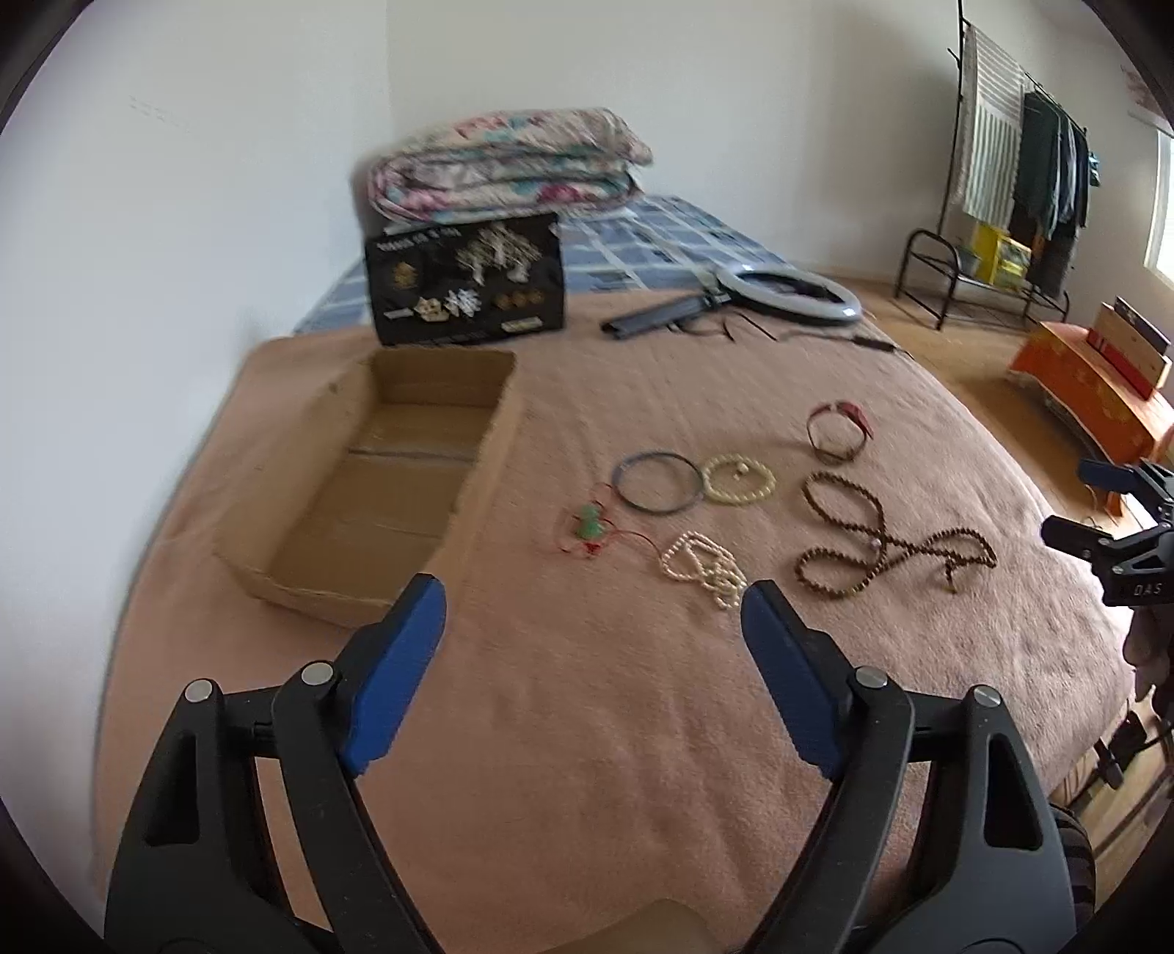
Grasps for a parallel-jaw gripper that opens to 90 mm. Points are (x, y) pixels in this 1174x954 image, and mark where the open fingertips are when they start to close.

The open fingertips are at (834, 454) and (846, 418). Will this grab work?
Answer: Yes

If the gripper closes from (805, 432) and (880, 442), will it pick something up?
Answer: Yes

